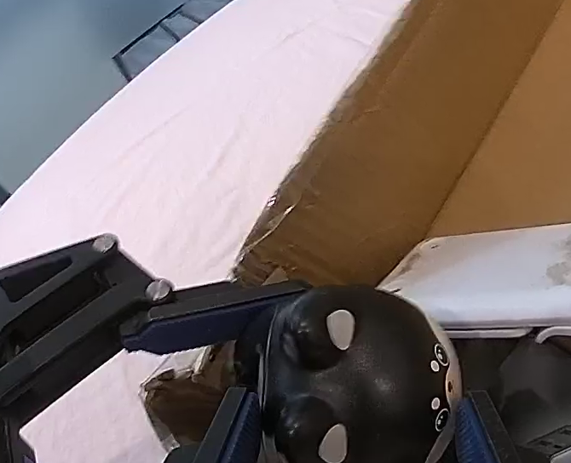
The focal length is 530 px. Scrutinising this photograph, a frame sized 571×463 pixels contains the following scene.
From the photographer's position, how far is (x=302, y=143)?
0.376 m

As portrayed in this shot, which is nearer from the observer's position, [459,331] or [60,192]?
[459,331]

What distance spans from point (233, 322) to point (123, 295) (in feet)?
0.112

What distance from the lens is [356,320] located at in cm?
11.6

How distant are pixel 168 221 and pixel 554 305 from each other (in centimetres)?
30.3

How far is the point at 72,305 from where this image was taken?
0.497 ft

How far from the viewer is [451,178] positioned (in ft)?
0.726

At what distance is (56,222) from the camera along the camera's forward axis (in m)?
0.467

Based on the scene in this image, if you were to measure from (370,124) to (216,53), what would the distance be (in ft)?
1.326

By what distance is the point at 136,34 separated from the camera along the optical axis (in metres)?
1.380

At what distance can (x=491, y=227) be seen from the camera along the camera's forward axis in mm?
207

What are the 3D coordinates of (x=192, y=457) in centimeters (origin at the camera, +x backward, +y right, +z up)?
(-9.0, -1.8, -4.2)

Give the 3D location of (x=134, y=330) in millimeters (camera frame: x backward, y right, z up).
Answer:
(-144, -44, -28)

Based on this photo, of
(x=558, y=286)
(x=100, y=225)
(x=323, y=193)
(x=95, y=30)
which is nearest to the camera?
(x=558, y=286)

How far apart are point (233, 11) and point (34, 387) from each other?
0.576 m

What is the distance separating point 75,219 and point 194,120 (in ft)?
0.462

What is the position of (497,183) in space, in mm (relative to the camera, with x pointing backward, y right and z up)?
(-213, 91, 22)

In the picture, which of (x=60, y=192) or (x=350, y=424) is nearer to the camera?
(x=350, y=424)

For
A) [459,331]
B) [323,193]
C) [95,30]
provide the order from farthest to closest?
[95,30], [323,193], [459,331]

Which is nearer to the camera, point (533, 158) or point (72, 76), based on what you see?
point (533, 158)

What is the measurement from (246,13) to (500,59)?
44.1cm

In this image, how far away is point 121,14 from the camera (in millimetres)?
1324

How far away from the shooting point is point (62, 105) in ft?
4.560
